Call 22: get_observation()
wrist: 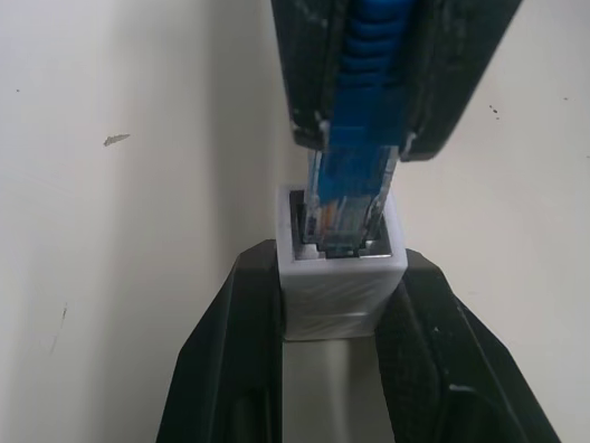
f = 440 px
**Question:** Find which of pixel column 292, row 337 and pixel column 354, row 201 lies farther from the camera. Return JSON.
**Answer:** {"estimate": "pixel column 292, row 337"}

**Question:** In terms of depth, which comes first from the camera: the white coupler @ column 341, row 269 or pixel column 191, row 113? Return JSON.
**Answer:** {"estimate": "white coupler @ column 341, row 269"}

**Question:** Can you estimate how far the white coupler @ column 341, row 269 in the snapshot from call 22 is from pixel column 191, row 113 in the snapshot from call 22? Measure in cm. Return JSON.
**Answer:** {"estimate_cm": 7.7}

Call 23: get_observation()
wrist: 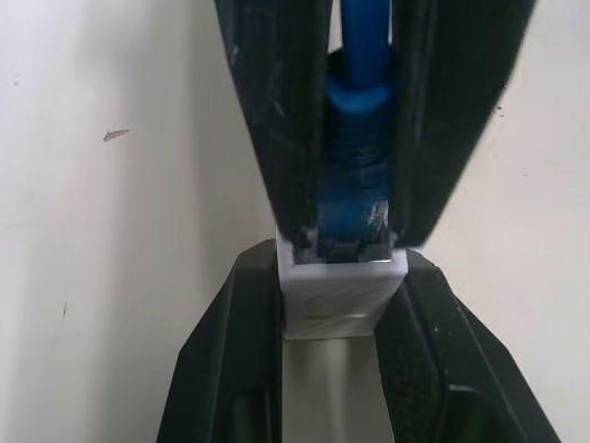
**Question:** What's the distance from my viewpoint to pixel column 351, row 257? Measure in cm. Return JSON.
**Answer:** {"estimate_cm": 7.1}

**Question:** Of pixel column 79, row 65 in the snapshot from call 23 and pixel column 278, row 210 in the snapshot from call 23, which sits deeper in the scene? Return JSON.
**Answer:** {"estimate": "pixel column 79, row 65 in the snapshot from call 23"}

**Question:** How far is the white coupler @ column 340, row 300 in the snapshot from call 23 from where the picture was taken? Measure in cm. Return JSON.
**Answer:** {"estimate_cm": 7.7}

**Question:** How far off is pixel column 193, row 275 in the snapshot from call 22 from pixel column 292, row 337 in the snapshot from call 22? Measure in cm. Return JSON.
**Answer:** {"estimate_cm": 2.9}

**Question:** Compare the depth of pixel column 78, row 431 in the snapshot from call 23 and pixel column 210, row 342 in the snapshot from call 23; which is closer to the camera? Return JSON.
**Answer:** {"estimate": "pixel column 210, row 342 in the snapshot from call 23"}

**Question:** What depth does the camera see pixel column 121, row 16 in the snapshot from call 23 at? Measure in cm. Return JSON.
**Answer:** {"estimate_cm": 14.0}

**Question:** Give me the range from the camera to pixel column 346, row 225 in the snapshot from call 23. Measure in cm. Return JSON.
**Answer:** {"estimate_cm": 6.6}

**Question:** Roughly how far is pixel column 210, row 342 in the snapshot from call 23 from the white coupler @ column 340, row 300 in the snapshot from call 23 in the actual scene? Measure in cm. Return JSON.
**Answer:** {"estimate_cm": 2.4}

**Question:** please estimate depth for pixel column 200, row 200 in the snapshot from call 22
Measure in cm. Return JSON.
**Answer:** {"estimate_cm": 11.5}

